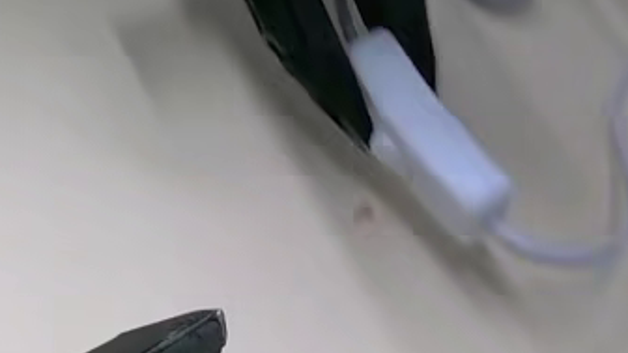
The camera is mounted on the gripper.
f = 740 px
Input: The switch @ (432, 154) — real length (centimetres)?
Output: Looks like 6.2 cm.
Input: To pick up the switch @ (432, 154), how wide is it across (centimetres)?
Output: Around 2.2 cm, I'd say.
